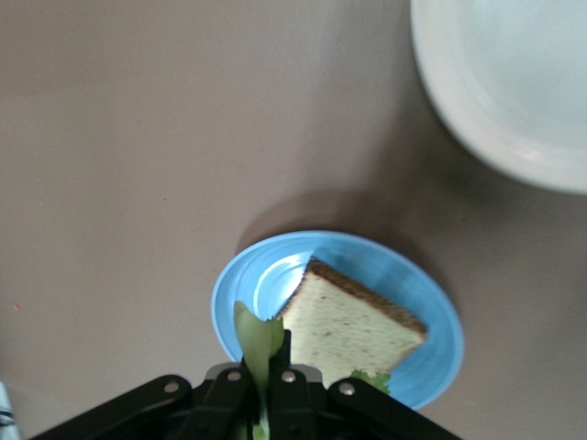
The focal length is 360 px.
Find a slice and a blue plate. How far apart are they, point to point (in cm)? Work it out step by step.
Slice: at (347, 329), depth ≈ 26.9 cm
Blue plate: at (261, 277), depth ≈ 29.0 cm
Offset in the image plane ≈ 7.6 cm
Depth offset = 29.0 - 26.9 = 2.1 cm
Straight-line distance = √(offset in the image plane² + depth offset²) = √(7.6² + 2.1²) = 7.9 cm
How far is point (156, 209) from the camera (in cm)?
29.5
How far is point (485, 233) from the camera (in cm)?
23.1
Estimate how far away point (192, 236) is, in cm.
29.9
